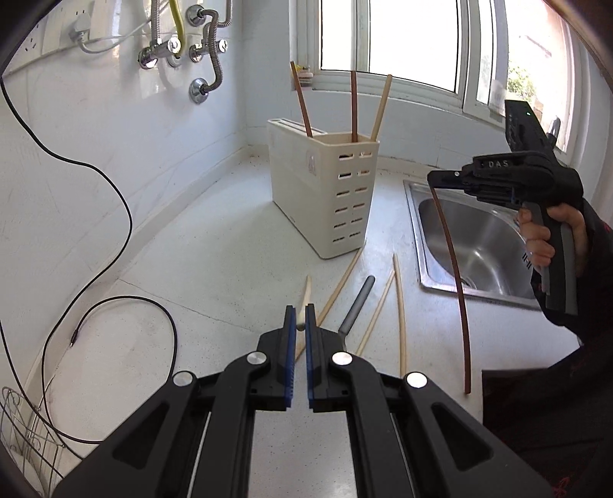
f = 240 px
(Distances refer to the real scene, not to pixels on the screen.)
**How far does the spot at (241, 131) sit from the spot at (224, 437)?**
Around 29 inches, point to point.

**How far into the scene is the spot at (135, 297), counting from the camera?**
Somewhere near 11 inches.

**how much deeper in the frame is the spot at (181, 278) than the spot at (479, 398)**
6 inches farther.

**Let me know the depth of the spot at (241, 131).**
It's 25 inches away.

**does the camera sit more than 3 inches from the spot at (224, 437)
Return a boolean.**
false

